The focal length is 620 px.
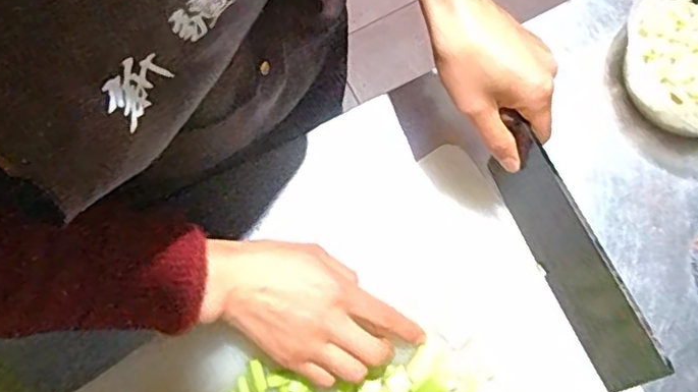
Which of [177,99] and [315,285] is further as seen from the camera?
[315,285]

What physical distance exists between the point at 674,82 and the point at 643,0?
0.280ft

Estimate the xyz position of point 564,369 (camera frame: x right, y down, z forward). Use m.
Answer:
(0.168, 0.132, 0.496)

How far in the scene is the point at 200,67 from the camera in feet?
0.998

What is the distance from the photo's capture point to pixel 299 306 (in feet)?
1.476

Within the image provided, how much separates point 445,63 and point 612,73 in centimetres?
26.4

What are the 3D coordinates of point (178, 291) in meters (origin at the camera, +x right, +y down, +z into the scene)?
(-0.114, 0.062, 0.426)

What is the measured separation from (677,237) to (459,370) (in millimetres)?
230

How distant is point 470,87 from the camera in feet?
1.305

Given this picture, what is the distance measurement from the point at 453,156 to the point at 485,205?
5.2 cm

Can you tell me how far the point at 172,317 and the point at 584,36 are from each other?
45.2 centimetres

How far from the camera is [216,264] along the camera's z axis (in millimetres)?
447

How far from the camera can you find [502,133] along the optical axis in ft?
1.385

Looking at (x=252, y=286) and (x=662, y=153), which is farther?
(x=662, y=153)

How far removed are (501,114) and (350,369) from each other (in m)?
0.212

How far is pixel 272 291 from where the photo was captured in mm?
450

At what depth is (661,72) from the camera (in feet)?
1.711

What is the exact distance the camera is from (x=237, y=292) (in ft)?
1.468

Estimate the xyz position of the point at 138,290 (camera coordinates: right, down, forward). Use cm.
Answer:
(-13.7, 5.9, 41.4)

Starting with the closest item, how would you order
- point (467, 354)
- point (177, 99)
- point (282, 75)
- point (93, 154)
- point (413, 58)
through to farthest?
point (93, 154) → point (177, 99) → point (282, 75) → point (467, 354) → point (413, 58)

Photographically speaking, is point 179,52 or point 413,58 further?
point 413,58

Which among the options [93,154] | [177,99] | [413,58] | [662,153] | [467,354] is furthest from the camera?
[413,58]

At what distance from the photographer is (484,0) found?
1.289ft
